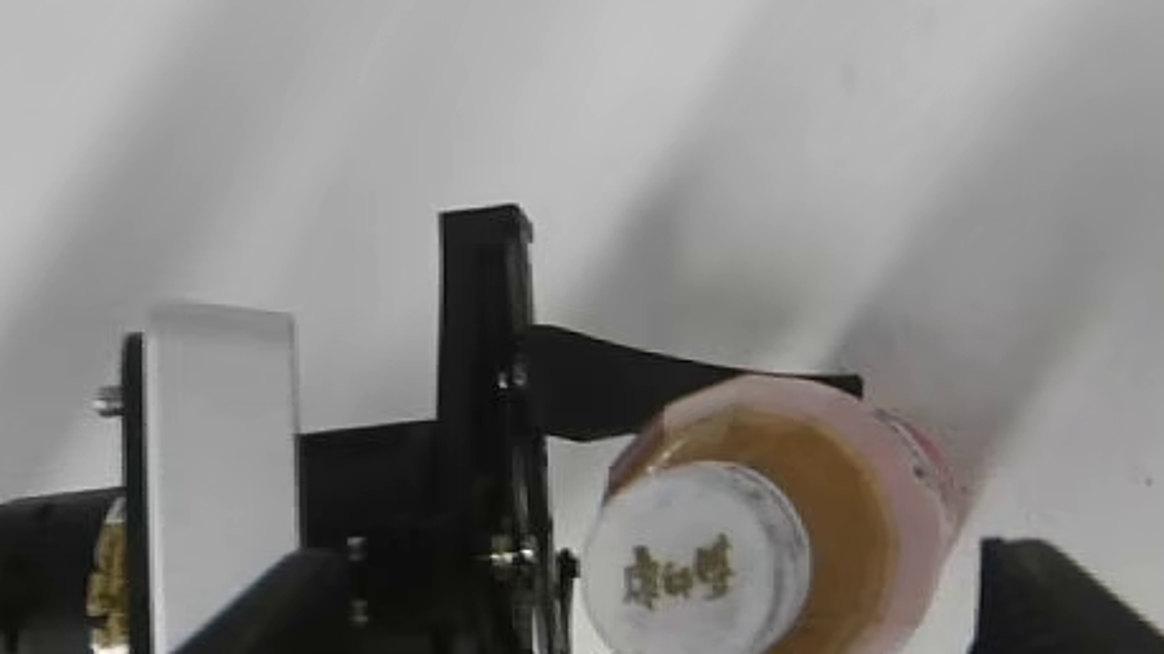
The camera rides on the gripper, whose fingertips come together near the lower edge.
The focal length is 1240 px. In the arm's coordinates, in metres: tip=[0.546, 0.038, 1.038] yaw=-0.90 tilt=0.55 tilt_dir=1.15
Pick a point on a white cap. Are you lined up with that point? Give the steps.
White cap: at (698, 566)
Going straight down, the gripper lands at: (750, 590)
Error right in the image ~ -0.007 m
Error up in the image ~ 0.003 m
Image right, in the arm's axes = (cos(yaw), sin(yaw)) = (cos(-0.90), sin(-0.90)) = (0.622, -0.783)
Image up, in the arm's axes = (-sin(yaw), cos(yaw)) = (0.783, 0.622)
Move = error right * image right + error up * image up = -0.007 * (0.622, -0.783) + 0.003 * (0.783, 0.622) = (-0.002, 0.007) m
Goal = tip + move = (0.546, 0.038) + (-0.002, 0.007) = (0.544, 0.045) m
Distance to move = sqrt((-0.002)**2 + 0.007**2) = 0.007 m
Lined up (within 0.02 m)? 0.007 < 0.02, so yes
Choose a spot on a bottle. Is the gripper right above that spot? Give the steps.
Bottle: at (777, 528)
Going straight down, the gripper lands at: (750, 590)
Error right in the image ~ 0.003 m
Error up in the image ~ 0.008 m
Image right, in the arm's axes = (cos(yaw), sin(yaw)) = (cos(-0.90), sin(-0.90)) = (0.622, -0.783)
Image up, in the arm's axes = (-sin(yaw), cos(yaw)) = (0.783, 0.622)
Move = error right * image right + error up * image up = 0.003 * (0.622, -0.783) + 0.008 * (0.783, 0.622) = (0.008, 0.003) m
Goal = tip + move = (0.546, 0.038) + (0.008, 0.003) = (0.554, 0.041) m
Distance to move = sqrt(0.008**2 + 0.003**2) = 0.009 m
Lined up (within 0.02 m)? 0.009 < 0.02, so yes
